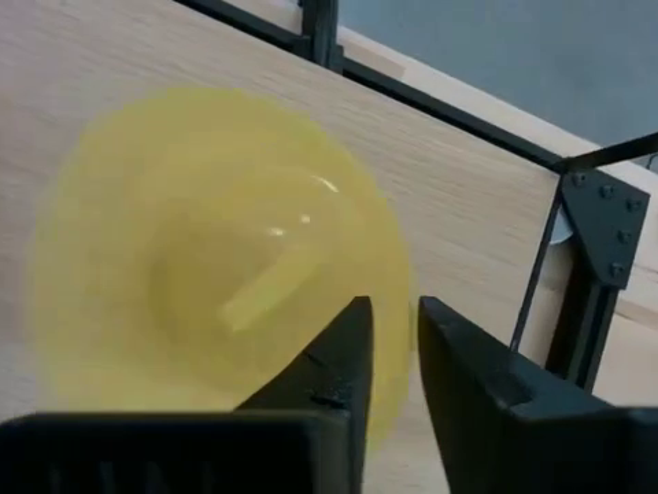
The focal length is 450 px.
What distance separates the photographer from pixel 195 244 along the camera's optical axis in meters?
0.190

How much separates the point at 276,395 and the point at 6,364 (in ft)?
0.554

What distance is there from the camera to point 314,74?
8.33 inches

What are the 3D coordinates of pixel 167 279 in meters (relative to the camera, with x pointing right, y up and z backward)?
(-0.066, -0.013, -0.189)

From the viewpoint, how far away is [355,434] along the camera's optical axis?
6.7cm

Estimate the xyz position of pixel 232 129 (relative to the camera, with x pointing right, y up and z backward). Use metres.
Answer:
(-0.041, 0.050, -0.197)

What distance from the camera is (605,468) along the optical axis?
0.119 feet

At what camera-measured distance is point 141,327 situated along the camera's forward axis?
18.8 cm

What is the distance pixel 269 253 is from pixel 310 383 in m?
0.127

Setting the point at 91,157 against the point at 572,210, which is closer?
the point at 91,157

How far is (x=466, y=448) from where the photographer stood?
0.234 ft

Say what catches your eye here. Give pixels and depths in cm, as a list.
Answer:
- shelf (133, 69): 19.4 cm

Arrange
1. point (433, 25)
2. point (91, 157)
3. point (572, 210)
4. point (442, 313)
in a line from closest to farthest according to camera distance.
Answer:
point (442, 313) < point (91, 157) < point (572, 210) < point (433, 25)

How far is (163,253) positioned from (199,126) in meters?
0.055

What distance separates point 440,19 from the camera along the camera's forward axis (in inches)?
46.10

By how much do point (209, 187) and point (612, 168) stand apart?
272mm

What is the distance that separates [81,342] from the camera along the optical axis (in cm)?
18.6

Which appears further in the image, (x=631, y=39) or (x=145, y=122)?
(x=631, y=39)
